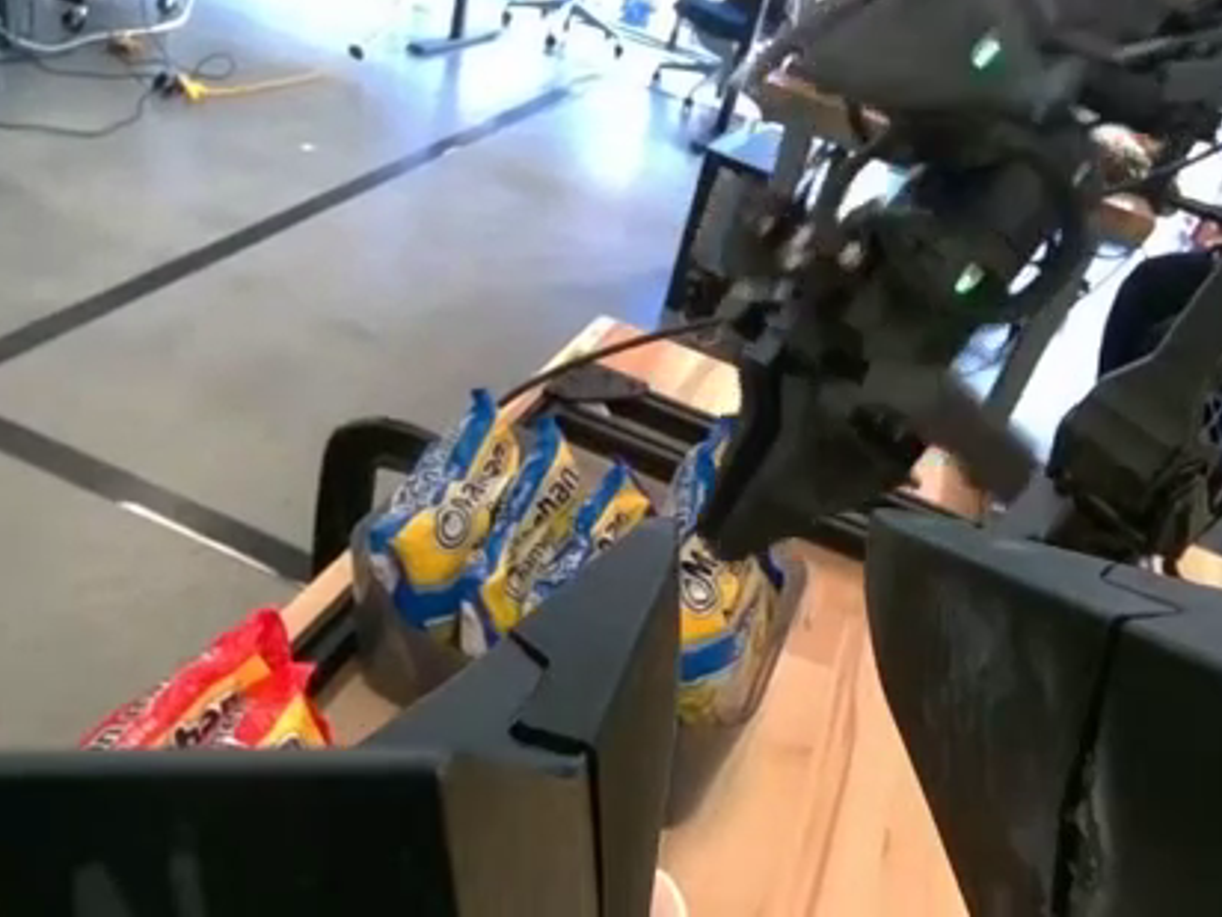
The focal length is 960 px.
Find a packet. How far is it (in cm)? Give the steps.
Location: (532, 529)
Endpoints: (469, 654), (569, 445)
Apparent size = √((569 − 469)² + (654 − 445)²) = 232 px
Physical size ≈ 11.4 cm
Distance from the camera = focal length × physical size ÷ apparent size = 960 × 11.4 ÷ 232 = 47.2 cm
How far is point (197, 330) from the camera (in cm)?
204.1
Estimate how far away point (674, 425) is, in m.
0.695
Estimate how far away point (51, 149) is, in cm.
256.5
